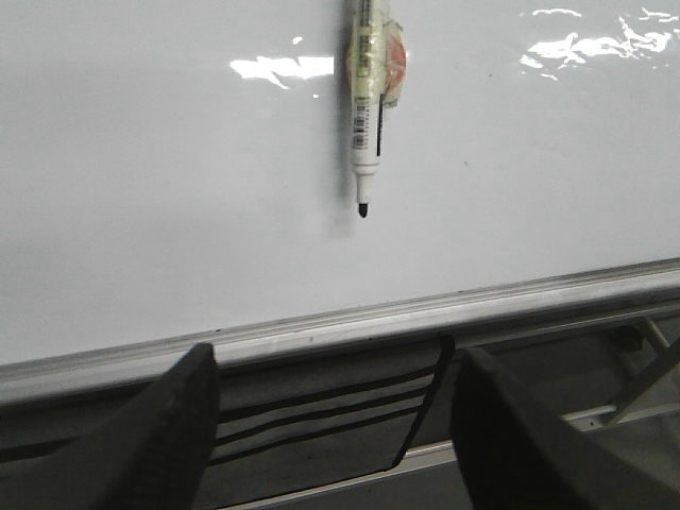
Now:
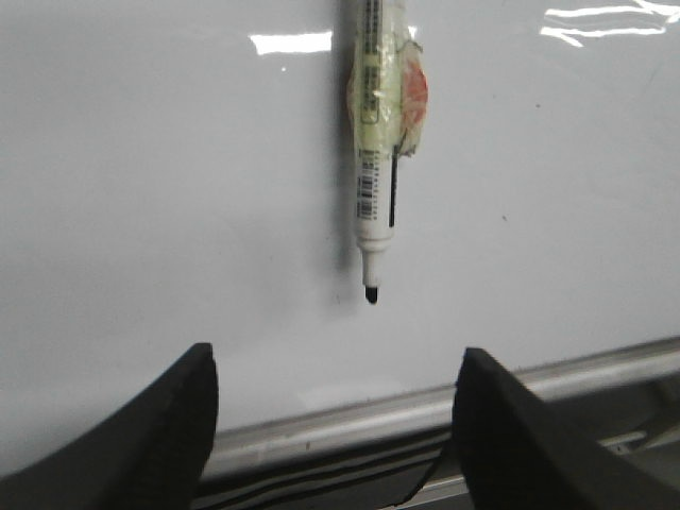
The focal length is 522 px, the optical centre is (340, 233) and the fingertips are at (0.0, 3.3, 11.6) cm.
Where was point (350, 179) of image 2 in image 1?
[347, 126]
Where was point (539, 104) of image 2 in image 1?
[491, 75]
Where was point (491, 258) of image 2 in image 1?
[457, 195]
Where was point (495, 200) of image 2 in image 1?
[459, 150]
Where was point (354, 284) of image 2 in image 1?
[351, 207]
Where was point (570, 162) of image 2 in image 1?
[516, 121]
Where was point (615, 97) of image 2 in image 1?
[551, 70]
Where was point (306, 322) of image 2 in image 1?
[313, 238]
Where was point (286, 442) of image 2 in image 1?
[294, 336]
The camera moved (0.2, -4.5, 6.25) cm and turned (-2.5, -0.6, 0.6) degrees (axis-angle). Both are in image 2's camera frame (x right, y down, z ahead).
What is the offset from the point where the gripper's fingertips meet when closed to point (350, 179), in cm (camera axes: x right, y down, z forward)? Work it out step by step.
Match in image 1: (347, 126)
Lens distortion: small
With the camera's turn undone = (347, 126) rotated by (2.5, 0.6, -0.6) degrees = (351, 102)
Disparity in y = 102 - 179 = -77 px
Pixels from centre = 102 - 233 = -131 px
Depth = (focal length · move down - pixels from centre · move ahead) / disparity = (522 · (-4.5) - (-131) · 6.25) / (-77) = (-2349 - (-818.75)) / (-77) = -1530.25 / (-77) = 19.9 cm
Right of the camera = (x - centre x) · depth / focal length = (350 - 340) · 19.9 / 522 = 0.4 cm
Down from the camera = (y - centre y) · depth / focal length = (179 - 233) · 19.9 / 522 = -2.1 cm
Offset = (right, down, depth) - fingertips = (0.4, -2.1, 19.9) - (0.0, 3.3, 11.6) = (0.4, -5.4, 8.3) cm
Would the fingertips close on that exact spot? no
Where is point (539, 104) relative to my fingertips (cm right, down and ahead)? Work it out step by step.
Match in image 1: (491, 75)
Lens distortion: small
With the camera's turn undone = (491, 75) rotated by (2.5, 0.6, -0.6) degrees = (497, 48)
Disparity in y = 48 - 104 = -56 px
Pixels from centre = 48 - 233 = -185 px
Depth = (focal length · move down - pixels from centre · move ahead) / disparity = (522 · (-4.5) - (-185) · 6.25) / (-56) = (-2349 - (-1156.25)) / (-56) = -1192.75 / (-56) = 21.3 cm
Right of the camera = (x - centre x) · depth / focal length = (539 - 340) · 21.3 / 522 = 8.1 cm
Down from the camera = (y - centre y) · depth / focal length = (104 - 233) · 21.3 / 522 = -5.3 cm
Offset = (right, down, depth) - fingertips = (8.1, -5.3, 21.3) - (0.0, 3.3, 11.6) = (8.1, -8.6, 9.7) cm
Would the fingertips close on that exact spot? no
